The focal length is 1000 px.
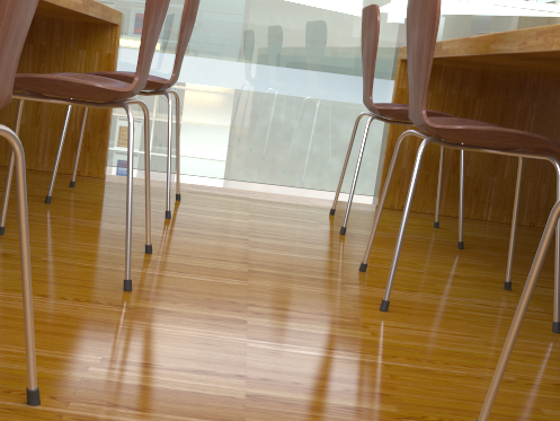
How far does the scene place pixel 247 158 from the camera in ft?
12.5

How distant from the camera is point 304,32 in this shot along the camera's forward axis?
12.4ft

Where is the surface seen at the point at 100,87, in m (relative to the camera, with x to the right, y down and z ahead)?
(-0.35, -0.24, 1.94)

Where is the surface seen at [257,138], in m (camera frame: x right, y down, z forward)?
(-0.09, -0.27, 3.81)

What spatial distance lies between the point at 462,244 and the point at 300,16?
1169 mm

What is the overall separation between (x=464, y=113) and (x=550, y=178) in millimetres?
408

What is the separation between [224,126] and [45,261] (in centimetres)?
173

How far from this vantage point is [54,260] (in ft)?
7.09

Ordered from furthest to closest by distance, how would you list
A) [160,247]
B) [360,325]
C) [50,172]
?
1. [50,172]
2. [160,247]
3. [360,325]

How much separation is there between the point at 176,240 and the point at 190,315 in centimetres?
76

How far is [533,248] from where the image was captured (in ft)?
10.8

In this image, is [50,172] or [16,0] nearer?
[16,0]

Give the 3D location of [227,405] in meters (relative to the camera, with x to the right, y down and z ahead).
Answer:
(-0.07, 0.27, 1.38)

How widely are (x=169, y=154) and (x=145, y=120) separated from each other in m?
0.66

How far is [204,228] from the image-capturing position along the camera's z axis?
2.84 metres

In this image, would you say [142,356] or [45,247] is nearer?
[142,356]

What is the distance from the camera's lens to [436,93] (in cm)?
379

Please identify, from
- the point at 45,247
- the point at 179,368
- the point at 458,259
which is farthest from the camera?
the point at 458,259

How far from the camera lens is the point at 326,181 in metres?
3.86

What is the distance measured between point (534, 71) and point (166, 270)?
1614mm

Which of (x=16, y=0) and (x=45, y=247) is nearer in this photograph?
(x=16, y=0)

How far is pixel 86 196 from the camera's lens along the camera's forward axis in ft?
10.3

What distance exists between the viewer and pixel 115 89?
196 cm
